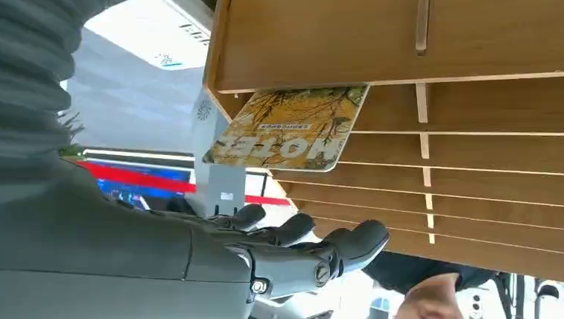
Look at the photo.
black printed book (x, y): not in frame
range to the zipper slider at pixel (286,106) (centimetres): not in view
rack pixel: (491,41)
